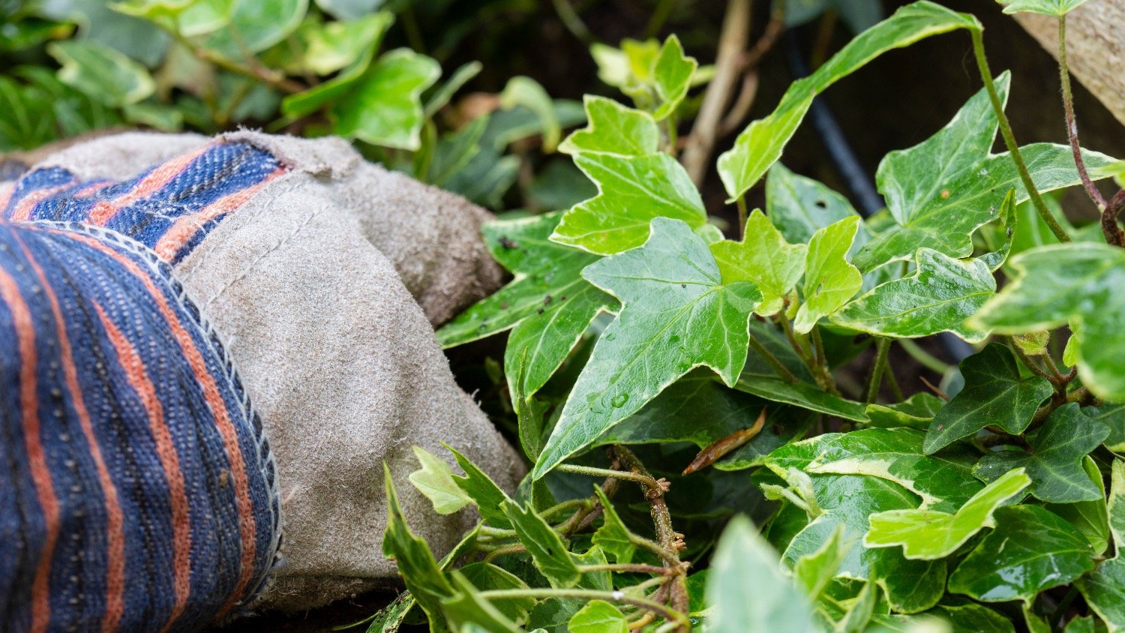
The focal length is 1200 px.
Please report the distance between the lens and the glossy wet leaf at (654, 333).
Roughly 37.3cm.
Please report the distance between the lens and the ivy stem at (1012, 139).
Roughly 35.2cm.
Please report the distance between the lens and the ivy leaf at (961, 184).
Roughly 40.5cm.
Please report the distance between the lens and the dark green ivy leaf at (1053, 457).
Roughly 36.0cm.
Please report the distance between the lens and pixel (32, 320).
Roughly 30.2cm.
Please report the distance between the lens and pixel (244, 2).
Roughly 60.2cm.
